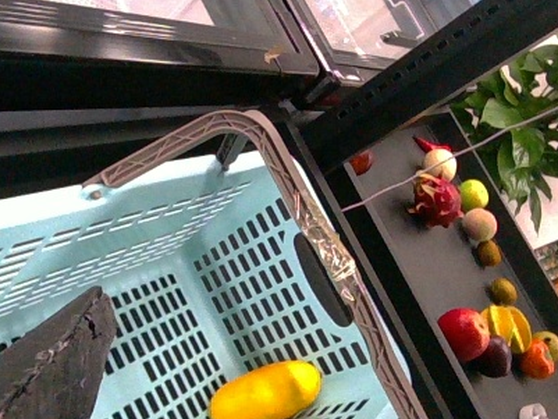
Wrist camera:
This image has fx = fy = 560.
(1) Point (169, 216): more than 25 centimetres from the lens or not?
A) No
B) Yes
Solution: B) Yes
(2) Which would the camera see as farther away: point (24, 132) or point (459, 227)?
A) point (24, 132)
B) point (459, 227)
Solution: B) point (459, 227)
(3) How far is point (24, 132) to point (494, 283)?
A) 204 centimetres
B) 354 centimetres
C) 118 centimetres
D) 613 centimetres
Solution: C) 118 centimetres
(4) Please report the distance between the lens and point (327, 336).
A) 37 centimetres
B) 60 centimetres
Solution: B) 60 centimetres
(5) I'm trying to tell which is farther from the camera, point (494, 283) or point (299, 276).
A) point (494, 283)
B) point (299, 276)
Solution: A) point (494, 283)
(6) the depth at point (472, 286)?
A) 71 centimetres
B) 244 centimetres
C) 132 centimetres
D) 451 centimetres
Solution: C) 132 centimetres
